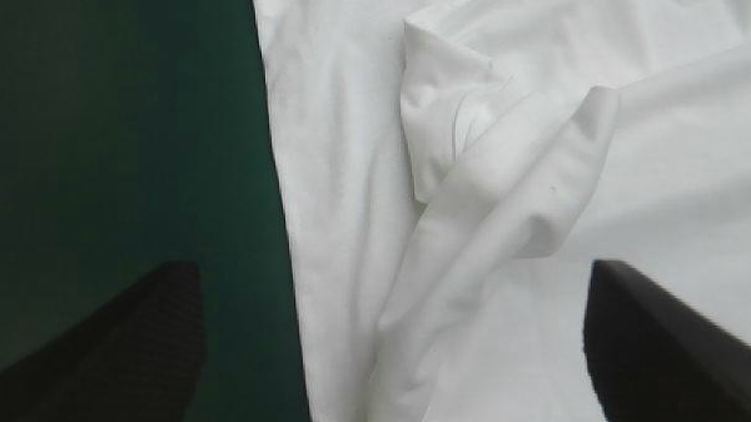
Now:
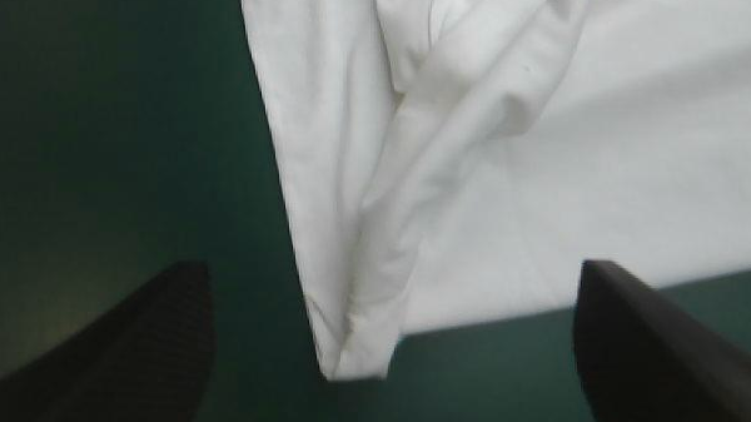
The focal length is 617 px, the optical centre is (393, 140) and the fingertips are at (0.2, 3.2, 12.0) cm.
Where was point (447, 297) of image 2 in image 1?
out of view
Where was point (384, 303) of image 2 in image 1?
out of view
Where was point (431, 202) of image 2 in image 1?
[452, 326]
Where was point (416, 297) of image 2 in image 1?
out of view
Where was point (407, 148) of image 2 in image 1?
[428, 264]
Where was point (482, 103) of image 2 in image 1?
[508, 222]
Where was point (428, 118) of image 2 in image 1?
[451, 233]
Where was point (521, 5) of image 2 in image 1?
[546, 121]
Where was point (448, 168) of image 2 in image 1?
[471, 291]
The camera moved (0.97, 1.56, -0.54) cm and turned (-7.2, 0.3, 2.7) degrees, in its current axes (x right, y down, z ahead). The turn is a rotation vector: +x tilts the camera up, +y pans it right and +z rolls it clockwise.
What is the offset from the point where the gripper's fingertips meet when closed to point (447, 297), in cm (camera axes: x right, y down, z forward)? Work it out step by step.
Same point in image 1: out of view, so can't triangulate
Depth ≈ 29.0 cm
Right of the camera = (x − centre x) × depth ÷ focal length = (447 − 393) × 29.0 ÷ 617 = 2.5 cm
Down from the camera = (y − centre y) × depth ÷ focal length = (297 − 140) × 29.0 ÷ 617 = 7.4 cm
Offset = (right, down, depth) − fingertips = (2.5, 7.4, 29.0) − (0.2, 3.2, 12.0) = (2.3, 4.2, 17.0) cm
Would the fingertips close on that exact spot? no
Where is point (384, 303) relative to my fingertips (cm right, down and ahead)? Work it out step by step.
Same point in image 1: out of view, so can't triangulate
Depth ≈ 27.0 cm
Right of the camera = (x − centre x) × depth ÷ focal length = (384 − 393) × 27.0 ÷ 617 = -0.4 cm
Down from the camera = (y − centre y) × depth ÷ focal length = (303 − 140) × 27.0 ÷ 617 = 7.1 cm
Offset = (right, down, depth) − fingertips = (-0.4, 7.1, 27.0) − (0.2, 3.2, 12.0) = (-0.6, 3.9, 15.0) cm
Would the fingertips close on that exact spot? no
